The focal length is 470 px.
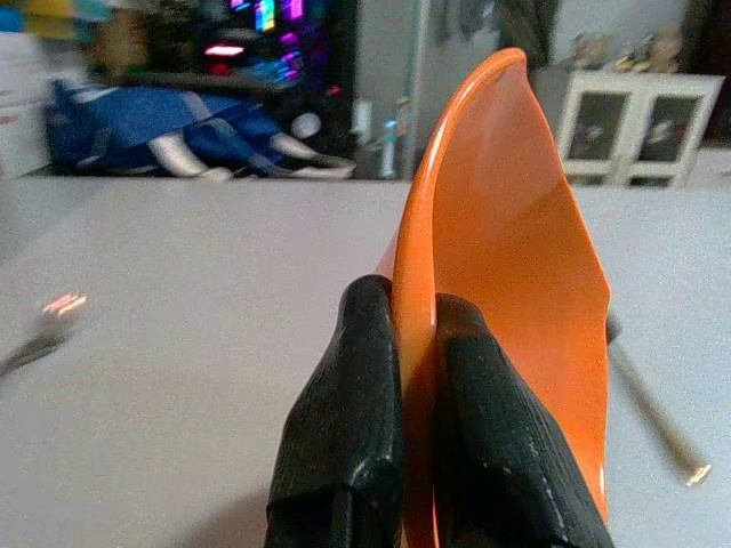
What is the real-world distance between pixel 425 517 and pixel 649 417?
304mm

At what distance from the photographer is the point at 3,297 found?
1.250ft

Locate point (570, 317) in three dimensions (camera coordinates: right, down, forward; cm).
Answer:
(8.8, 2.0, 20.4)

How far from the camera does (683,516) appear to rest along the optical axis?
244 millimetres

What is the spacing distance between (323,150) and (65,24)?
0.505 m

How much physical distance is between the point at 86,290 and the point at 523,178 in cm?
38.4

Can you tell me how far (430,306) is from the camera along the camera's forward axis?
0.258ft

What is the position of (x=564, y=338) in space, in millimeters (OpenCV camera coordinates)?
(86, 29, 205)

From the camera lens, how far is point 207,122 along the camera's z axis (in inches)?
32.58

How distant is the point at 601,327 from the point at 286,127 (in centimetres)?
90.3

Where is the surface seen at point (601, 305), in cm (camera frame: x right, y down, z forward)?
(10.2, 1.5, 20.3)

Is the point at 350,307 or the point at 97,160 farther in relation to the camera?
the point at 97,160

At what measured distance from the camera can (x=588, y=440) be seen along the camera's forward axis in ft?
0.647

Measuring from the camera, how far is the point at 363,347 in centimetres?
6.9

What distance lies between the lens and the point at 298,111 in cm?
99.1

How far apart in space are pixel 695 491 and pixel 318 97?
938 mm

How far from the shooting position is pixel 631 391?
13.03 inches

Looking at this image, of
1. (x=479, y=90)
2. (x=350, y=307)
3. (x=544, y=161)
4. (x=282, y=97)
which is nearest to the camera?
(x=350, y=307)

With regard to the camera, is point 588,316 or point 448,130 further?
point 588,316

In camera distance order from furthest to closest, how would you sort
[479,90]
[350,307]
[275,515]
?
[479,90] > [350,307] > [275,515]

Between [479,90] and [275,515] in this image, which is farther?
[479,90]

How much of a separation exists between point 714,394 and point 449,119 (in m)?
0.351

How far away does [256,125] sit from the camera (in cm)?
88.7
